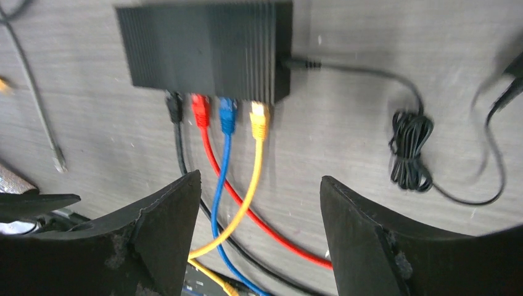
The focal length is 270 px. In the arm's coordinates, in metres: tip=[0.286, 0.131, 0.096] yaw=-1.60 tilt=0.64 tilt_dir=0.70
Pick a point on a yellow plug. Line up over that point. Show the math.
Yellow plug: at (260, 116)
Spot straight below the gripper: (303, 133)
Error right in the picture ≈ -0.029 m
Error up in the picture ≈ 0.015 m
Picture right, in the arm's axes = (cos(yaw), sin(yaw)) = (cos(-1.60), sin(-1.60)) = (-0.029, -1.000)
Picture up, in the arm's axes = (-sin(yaw), cos(yaw)) = (1.000, -0.029)
Move = error right × picture right + error up × picture up = -0.029 × (-0.029, -1.000) + 0.015 × (1.000, -0.029) = (0.016, 0.029) m
Goal = tip + move = (0.286, 0.131) + (0.016, 0.029) = (0.302, 0.160) m
Distance to move = √(0.016² + 0.029²) = 0.033 m
Already lined up (within 0.02 m)? 0.033 ≥ 0.02, so no
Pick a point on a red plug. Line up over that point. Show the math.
Red plug: at (200, 101)
Spot straight below the gripper: (303, 133)
Error right in the picture ≈ -0.086 m
Error up in the picture ≈ 0.022 m
Picture right, in the arm's axes = (cos(yaw), sin(yaw)) = (cos(-1.60), sin(-1.60)) = (-0.029, -1.000)
Picture up, in the arm's axes = (-sin(yaw), cos(yaw)) = (1.000, -0.029)
Move = error right × picture right + error up × picture up = -0.086 × (-0.029, -1.000) + 0.022 × (1.000, -0.029) = (0.024, 0.085) m
Goal = tip + move = (0.286, 0.131) + (0.024, 0.085) = (0.310, 0.216) m
Distance to move = √(0.024² + 0.085²) = 0.088 m
Already lined up (within 0.02 m)? 0.088 ≥ 0.02, so no
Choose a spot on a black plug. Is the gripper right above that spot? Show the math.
Black plug: at (173, 97)
Spot straight below the gripper: (303, 133)
Error right in the picture ≈ -0.115 m
Error up in the picture ≈ 0.022 m
Picture right, in the arm's axes = (cos(yaw), sin(yaw)) = (cos(-1.60), sin(-1.60)) = (-0.029, -1.000)
Picture up, in the arm's axes = (-sin(yaw), cos(yaw)) = (1.000, -0.029)
Move = error right × picture right + error up × picture up = -0.115 × (-0.029, -1.000) + 0.022 × (1.000, -0.029) = (0.025, 0.114) m
Goal = tip + move = (0.286, 0.131) + (0.025, 0.114) = (0.311, 0.245) m
Distance to move = √(0.025² + 0.114²) = 0.117 m
Lined up (within 0.02 m)? 0.117 ≥ 0.02, so no
